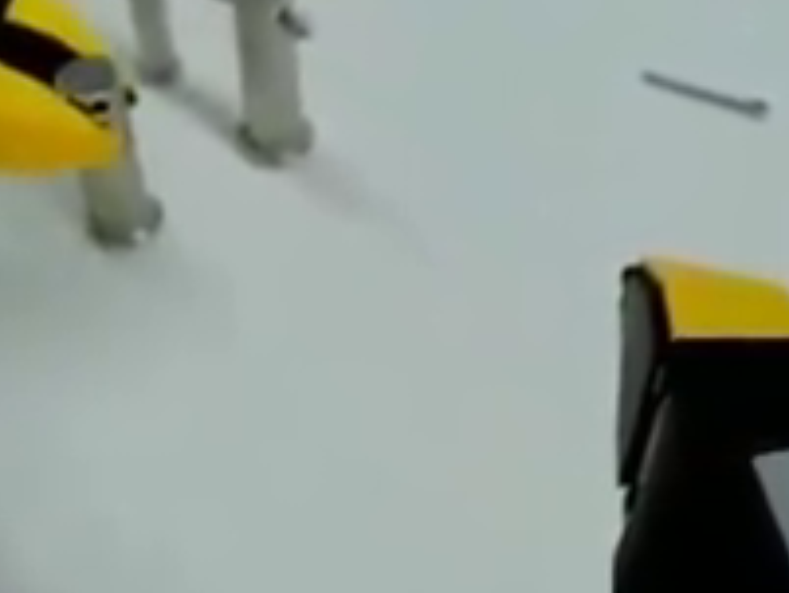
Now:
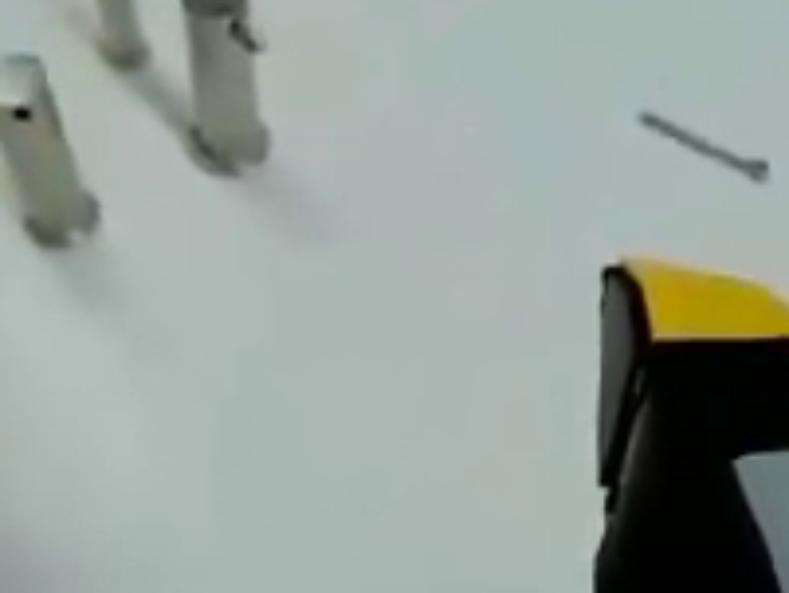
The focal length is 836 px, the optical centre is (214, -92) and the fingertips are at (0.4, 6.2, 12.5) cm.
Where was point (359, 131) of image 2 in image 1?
[391, 117]
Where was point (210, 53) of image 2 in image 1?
[257, 48]
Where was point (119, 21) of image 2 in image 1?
[154, 40]
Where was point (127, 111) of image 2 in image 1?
[173, 117]
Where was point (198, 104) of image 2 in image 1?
[245, 101]
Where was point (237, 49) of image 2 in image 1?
[285, 39]
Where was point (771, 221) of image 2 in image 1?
[774, 152]
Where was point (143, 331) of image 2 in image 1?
[198, 321]
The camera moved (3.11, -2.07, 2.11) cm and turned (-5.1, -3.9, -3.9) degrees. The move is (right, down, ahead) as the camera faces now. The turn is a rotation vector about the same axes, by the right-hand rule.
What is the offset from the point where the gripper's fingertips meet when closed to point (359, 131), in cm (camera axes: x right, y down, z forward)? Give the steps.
Same point in image 1: (391, 117)
Lens distortion: small
Corrected for the turn = (391, 117) rotated by (5.1, 3.9, 3.9) degrees = (435, 56)
Disparity in x = 435 - 359 = 76 px
Pixels from centre = 435 - 214 = 221 px
Depth = (focal length * move right - pixels from centre * move ahead) / disparity = (836 * 3.11 - 221 * 2.11) / 76 = (2599.96 - 466.31) / 76 = 2133.65 / 76 = 28.1 cm
Right of the camera ≈ 5.0 cm
Down from the camera ≈ 7.7 cm
Offset = (right, down, depth) - fingertips = (5.0, 7.7, 28.1) - (0.4, 6.2, 12.5) = (4.6, 1.5, 15.6) cm
If I closed now, would that point be between the fingertips? no
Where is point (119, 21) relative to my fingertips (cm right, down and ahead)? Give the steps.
Same point in image 1: (154, 40)
Lens distortion: small
Corrected for the turn = (154, 40) rotated by (5.1, 3.9, 3.9) degrees = (205, -38)
Disparity in x = 205 - 119 = 86 px
Pixels from centre = 205 - 214 = -9 px
Depth = (focal length * move right - pixels from centre * move ahead) / disparity = (836 * 3.11 - (-9) * 2.11) / 86 = (2599.96 - (-18.99)) / 86 = 2618.95 / 86 = 30.5 cm
Right of the camera = (x - centre x) * depth / focal length = (119 - 214) * 30.5 / 836 = -3.5 cm
Down from the camera = (y - centre y) * depth / focal length = (21 - (-92)) * 30.5 / 836 = 4.1 cm
Offset = (right, down, depth) - fingertips = (-3.5, 4.1, 30.5) - (0.4, 6.2, 12.5) = (-3.9, -2.1, 18.0) cm
If I closed now, would that point be between the fingertips? no
